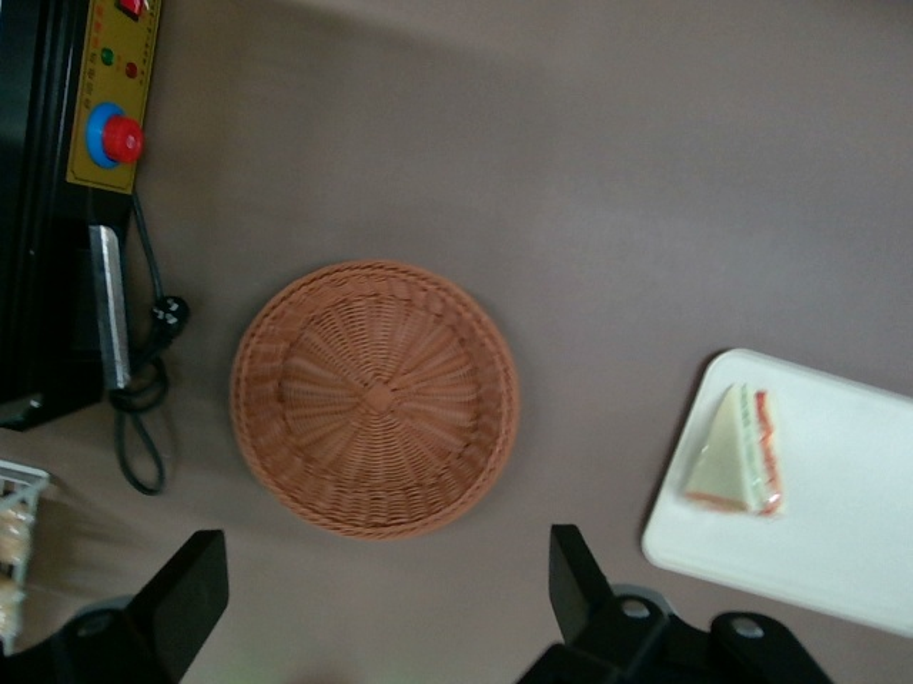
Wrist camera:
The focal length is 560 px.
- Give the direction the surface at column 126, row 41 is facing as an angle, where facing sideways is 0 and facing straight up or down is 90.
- About 0°
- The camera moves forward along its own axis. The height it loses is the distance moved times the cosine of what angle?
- About 9°
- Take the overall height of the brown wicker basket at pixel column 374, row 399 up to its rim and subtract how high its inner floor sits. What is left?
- About 43 millimetres
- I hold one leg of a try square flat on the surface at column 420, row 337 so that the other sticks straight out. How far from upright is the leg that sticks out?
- About 3°
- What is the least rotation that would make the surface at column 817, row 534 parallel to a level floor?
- About 1°
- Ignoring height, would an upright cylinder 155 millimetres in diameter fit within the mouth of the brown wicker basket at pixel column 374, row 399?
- Yes
